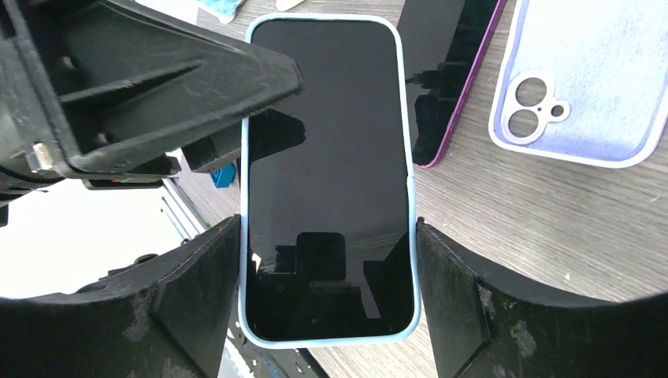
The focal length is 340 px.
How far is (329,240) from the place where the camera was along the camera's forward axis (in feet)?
0.47

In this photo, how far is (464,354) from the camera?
9.1cm

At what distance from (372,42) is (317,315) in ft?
0.40

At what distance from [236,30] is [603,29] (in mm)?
408

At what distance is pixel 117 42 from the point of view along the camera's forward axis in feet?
0.41

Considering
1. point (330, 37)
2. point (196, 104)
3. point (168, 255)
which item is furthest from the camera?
point (330, 37)

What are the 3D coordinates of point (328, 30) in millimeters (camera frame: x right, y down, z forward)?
(-3, -74, 156)

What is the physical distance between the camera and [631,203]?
0.16m

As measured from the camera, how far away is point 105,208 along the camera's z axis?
66.6cm

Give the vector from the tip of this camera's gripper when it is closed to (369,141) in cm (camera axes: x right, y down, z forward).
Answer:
(1.8, -3.8, 0.2)

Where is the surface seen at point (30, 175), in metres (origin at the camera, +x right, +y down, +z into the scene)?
(-0.136, -0.007, 0.150)

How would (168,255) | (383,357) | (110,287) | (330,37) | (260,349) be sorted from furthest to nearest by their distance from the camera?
1. (260,349)
2. (383,357)
3. (330,37)
4. (168,255)
5. (110,287)

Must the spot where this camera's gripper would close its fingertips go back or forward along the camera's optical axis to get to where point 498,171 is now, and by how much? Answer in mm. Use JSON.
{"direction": "forward", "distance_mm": 61}

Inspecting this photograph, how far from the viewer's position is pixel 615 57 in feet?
0.54

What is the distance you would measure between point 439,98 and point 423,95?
1.3cm

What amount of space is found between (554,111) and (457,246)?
0.416 ft

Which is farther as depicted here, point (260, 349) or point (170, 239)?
point (170, 239)

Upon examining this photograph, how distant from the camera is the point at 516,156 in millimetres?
202

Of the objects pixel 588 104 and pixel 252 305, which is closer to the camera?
pixel 252 305

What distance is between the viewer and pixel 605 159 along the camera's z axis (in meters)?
0.17

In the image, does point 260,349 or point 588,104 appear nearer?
point 588,104

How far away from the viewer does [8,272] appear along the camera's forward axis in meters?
0.60

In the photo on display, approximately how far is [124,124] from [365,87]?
9.9 cm

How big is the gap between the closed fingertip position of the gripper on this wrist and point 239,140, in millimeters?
66

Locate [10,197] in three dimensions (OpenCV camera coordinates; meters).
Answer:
(-0.157, 0.003, 0.162)

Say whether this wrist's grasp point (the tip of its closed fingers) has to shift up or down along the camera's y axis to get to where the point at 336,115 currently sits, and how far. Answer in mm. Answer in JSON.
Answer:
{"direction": "up", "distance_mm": 50}

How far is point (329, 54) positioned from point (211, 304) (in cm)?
11.5
